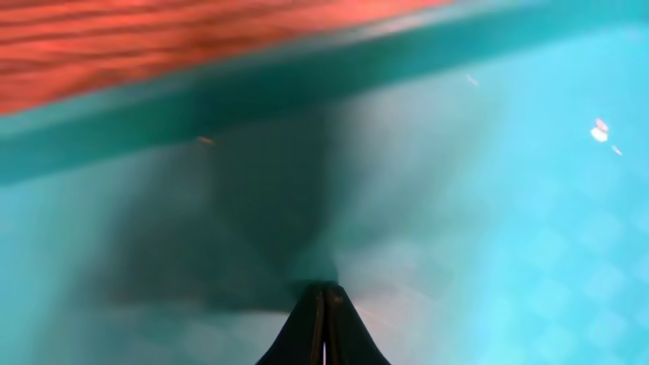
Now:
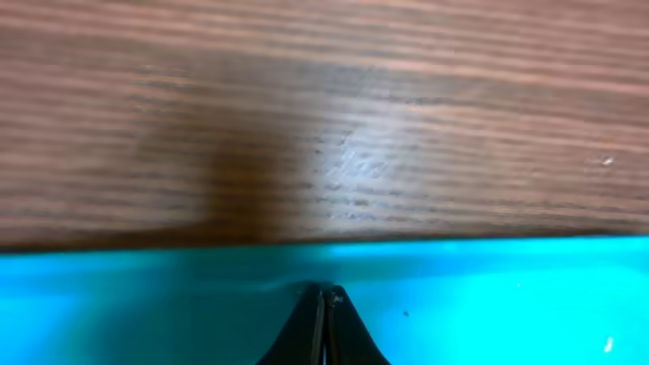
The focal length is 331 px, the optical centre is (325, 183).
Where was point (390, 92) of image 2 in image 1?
out of view
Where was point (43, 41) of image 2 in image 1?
out of view
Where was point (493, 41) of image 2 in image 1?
out of view
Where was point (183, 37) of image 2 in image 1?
out of view
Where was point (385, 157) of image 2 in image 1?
out of view
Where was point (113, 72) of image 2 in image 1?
out of view
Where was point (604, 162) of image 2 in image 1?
out of view
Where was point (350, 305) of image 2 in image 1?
on the gripper
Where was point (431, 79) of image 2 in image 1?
out of view
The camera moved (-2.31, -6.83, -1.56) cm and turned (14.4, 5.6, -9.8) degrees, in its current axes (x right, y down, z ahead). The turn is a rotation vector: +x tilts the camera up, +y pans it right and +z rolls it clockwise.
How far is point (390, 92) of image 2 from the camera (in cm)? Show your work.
Same point in image 1: out of view, so can't triangulate
Depth ≈ 10.5 cm
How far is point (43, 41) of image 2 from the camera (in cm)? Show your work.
Same point in image 1: out of view, so can't triangulate
Depth ≈ 9.1 cm
